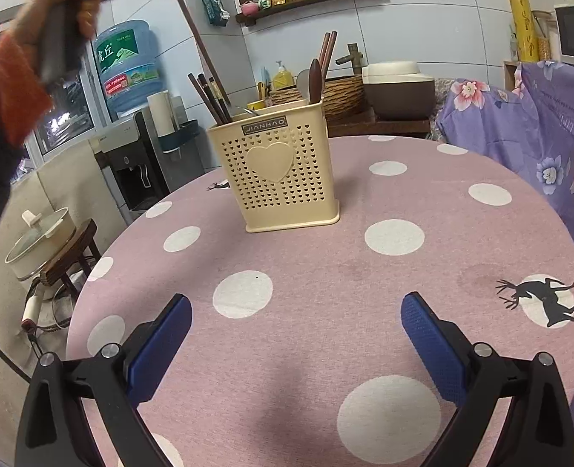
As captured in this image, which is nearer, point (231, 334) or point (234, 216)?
point (231, 334)

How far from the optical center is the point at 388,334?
19.0 centimetres

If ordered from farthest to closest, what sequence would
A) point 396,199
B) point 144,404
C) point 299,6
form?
point 299,6
point 396,199
point 144,404

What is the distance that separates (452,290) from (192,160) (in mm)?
1111

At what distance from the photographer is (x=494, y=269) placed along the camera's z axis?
20.0 centimetres

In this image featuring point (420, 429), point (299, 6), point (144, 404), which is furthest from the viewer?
point (299, 6)

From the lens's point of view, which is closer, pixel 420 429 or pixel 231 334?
pixel 420 429

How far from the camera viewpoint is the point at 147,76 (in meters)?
0.800

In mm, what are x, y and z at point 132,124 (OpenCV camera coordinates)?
(-570, -389, 777)

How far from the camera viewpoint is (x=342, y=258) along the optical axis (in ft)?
0.924

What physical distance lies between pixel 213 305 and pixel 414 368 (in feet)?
0.671

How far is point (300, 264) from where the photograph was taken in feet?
0.954

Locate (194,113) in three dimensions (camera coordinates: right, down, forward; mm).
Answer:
(-402, -511, 993)

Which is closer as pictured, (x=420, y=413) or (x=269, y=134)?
(x=420, y=413)

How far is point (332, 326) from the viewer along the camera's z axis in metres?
0.214

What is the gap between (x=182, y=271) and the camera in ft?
1.090

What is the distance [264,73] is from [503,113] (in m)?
1.101

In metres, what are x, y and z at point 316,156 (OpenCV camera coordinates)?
(0.033, -0.087, 0.289)

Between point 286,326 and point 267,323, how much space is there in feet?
0.064

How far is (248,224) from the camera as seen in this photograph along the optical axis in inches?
14.47

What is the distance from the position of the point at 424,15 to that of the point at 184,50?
1060 mm

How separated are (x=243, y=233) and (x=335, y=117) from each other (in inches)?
25.79

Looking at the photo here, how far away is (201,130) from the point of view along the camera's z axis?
103.7 cm
